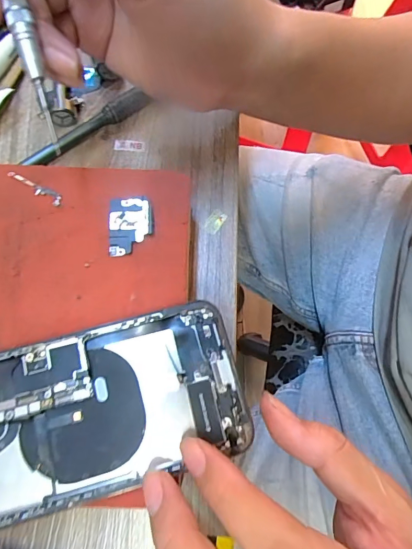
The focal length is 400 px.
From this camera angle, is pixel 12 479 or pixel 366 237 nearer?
pixel 12 479

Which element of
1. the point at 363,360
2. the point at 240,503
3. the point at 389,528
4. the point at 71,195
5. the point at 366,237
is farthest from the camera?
the point at 366,237

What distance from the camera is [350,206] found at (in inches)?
16.82

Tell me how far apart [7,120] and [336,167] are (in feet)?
1.105

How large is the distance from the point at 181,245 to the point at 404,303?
9.28 inches

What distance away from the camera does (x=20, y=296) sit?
0.190 m

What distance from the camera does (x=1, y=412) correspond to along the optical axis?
168 millimetres

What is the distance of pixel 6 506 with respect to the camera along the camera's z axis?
16.2 cm

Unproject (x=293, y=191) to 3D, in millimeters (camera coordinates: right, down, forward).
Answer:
(99, -94, 449)

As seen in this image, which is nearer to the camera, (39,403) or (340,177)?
(39,403)

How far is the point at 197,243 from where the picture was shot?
0.242 metres

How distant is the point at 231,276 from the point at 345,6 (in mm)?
678

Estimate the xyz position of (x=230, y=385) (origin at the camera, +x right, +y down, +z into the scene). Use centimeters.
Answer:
(1.1, 5.0, 17.7)

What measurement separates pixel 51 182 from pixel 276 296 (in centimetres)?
33.3

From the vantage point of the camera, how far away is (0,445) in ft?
0.551

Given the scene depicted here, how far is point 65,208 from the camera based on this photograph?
204mm

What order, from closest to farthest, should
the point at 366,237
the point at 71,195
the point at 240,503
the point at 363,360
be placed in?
the point at 240,503
the point at 71,195
the point at 363,360
the point at 366,237

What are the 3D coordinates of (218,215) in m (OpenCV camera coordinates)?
(0.008, -0.037, 0.249)

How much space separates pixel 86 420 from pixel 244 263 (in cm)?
34.5

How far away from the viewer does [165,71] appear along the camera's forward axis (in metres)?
0.196

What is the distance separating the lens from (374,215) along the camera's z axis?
41.8 centimetres

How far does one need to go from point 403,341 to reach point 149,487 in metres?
0.258

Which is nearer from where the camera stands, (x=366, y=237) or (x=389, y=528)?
(x=389, y=528)
